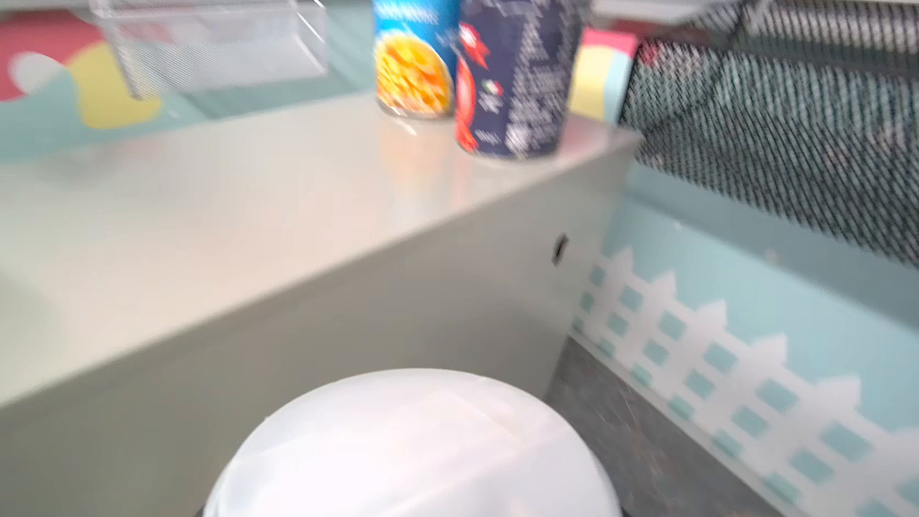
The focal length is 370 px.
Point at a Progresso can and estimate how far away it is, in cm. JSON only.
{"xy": [527, 2], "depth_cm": 18.6}
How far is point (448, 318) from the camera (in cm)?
23.4
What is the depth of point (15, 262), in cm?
16.0
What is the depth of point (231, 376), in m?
0.155
